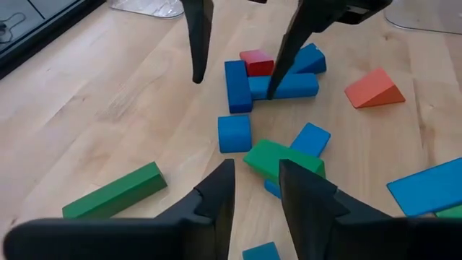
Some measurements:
**Question:** If the gripper visits the orange wedge @ (374,88) and then comes home, is the outward part of the trip rightward as seen from the wrist camera?
**Answer:** yes

**Question:** From the camera's angle, does the red cube @ (256,61) head right if it's pushed at the orange wedge @ (374,88)?
**Answer:** yes

**Question:** If a loop walks image rows from top to bottom, which of the blue cube @ (234,133) or the red cube @ (256,61) does it hit last?
**Answer:** the blue cube

**Question:** Tearing strips off a print of this image starting at its bottom, which of the blue cube @ (234,133) or the orange wedge @ (374,88) is torn away first?
**Answer:** the blue cube

